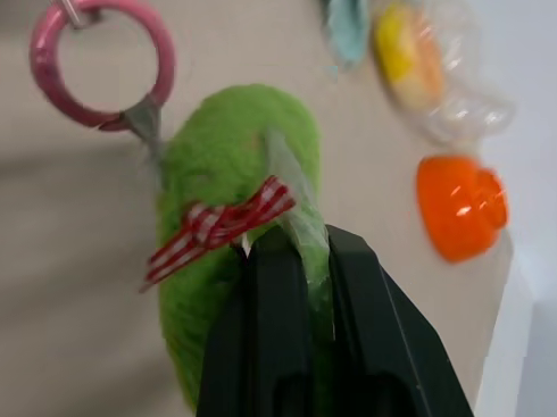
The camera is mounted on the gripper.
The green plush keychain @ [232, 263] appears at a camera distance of 8 cm.
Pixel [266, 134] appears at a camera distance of 10 cm.
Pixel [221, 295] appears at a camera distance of 8 cm.
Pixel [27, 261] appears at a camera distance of 14 cm.
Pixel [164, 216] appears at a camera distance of 9 cm.
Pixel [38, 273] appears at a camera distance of 14 cm.
